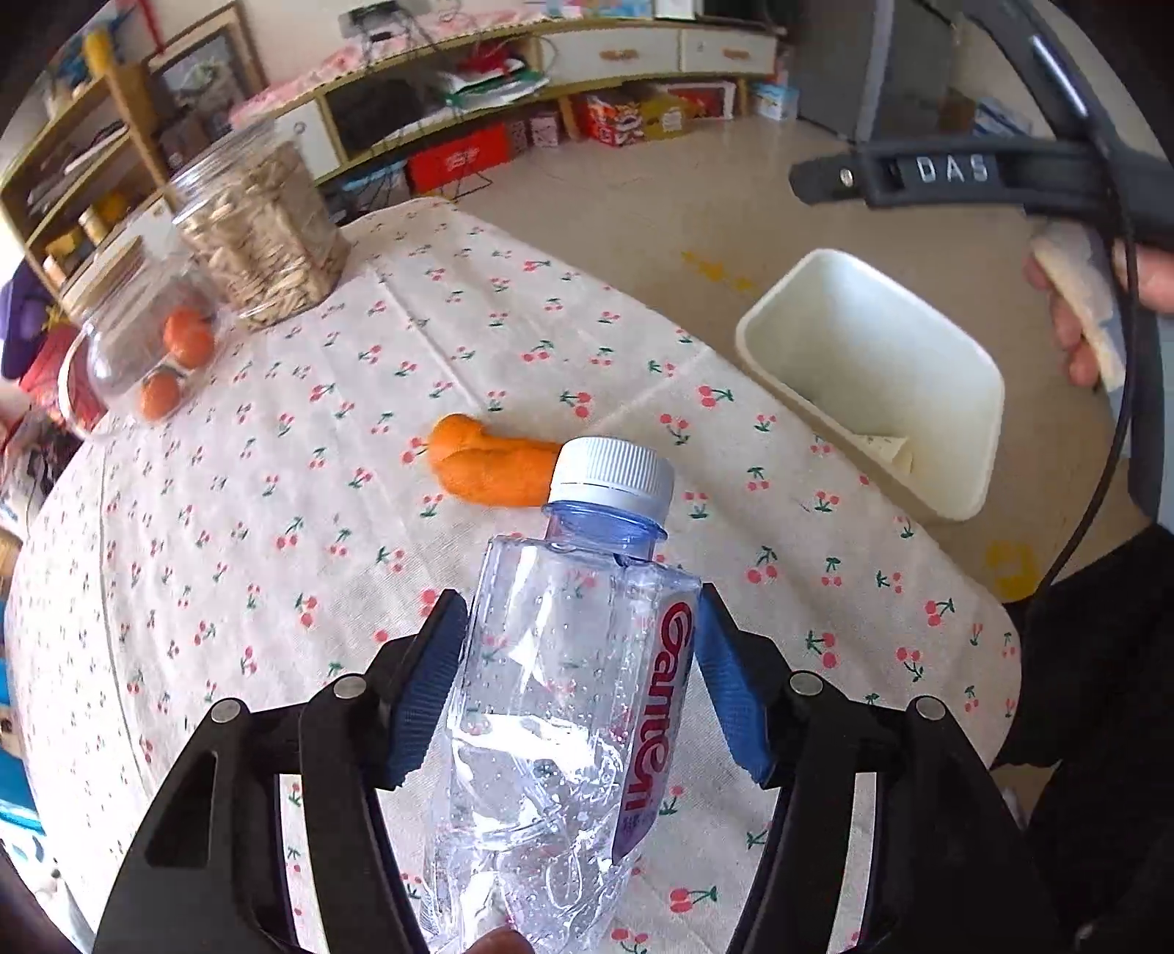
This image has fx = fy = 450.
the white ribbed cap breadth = 1.5 cm
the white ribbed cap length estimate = 2.8 cm
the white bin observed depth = 40.7 cm
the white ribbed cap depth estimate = 10.0 cm
